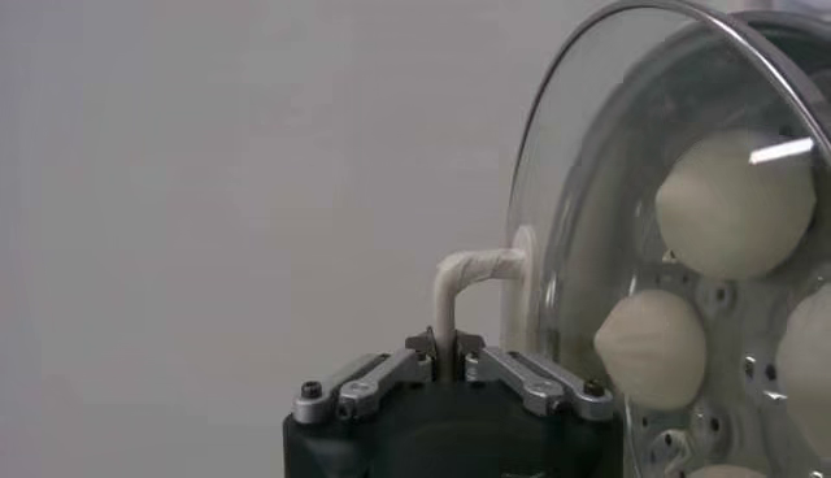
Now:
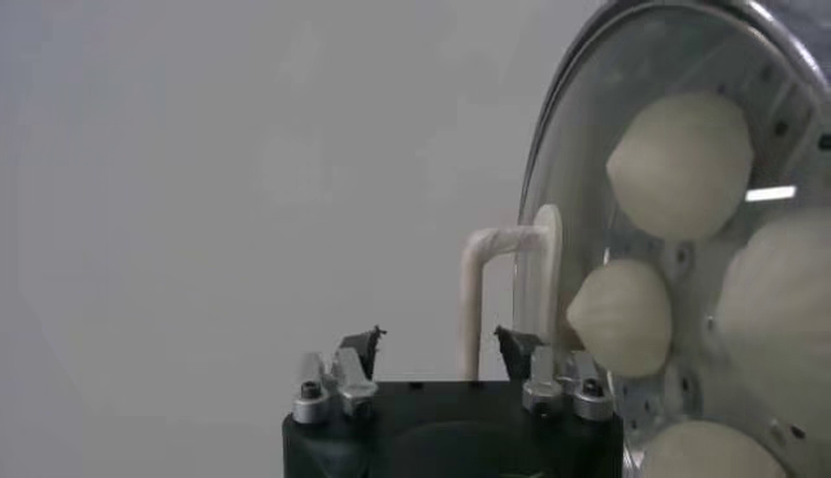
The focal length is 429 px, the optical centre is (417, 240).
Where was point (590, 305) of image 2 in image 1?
[618, 335]
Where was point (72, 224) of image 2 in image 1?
[91, 203]
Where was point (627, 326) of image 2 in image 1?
[658, 359]
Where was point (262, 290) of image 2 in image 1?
[276, 285]
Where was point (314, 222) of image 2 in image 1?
[334, 221]
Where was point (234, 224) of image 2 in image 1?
[253, 216]
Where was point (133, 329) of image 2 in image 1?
[144, 314]
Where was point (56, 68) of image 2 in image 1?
[89, 47]
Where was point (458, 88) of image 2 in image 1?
[489, 98]
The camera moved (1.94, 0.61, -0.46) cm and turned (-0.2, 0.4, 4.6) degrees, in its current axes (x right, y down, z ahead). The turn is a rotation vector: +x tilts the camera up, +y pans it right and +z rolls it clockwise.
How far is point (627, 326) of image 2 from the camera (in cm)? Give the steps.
Match in image 1: (658, 359)
Lens distortion: small
With the camera's turn undone = (658, 359) rotated by (0.2, -0.4, -4.6) degrees = (663, 337)
Shift in x = 663 - 627 = 36 px
Pixels from centre = 663 - 417 = 246 px
Depth = (focal length · move right - pixels from centre · move ahead) / shift = (429 · 1.94 - 246 · (-0.46)) / 36 = (832.26 - (-113.16)) / 36 = 945.42 / 36 = 26.3 cm
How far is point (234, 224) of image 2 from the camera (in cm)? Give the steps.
Match in image 1: (253, 216)
Lens distortion: small
With the camera's turn undone = (253, 216) rotated by (0.2, -0.4, -4.6) degrees = (248, 228)
Shift in x = 248 - 234 = 14 px
Pixels from centre = 248 - 417 = -169 px
Depth = (focal length · move right - pixels from centre · move ahead) / shift = (429 · 1.94 - (-169) · (-0.46)) / 14 = (832.26 - 77.74) / 14 = 754.52 / 14 = 53.9 cm
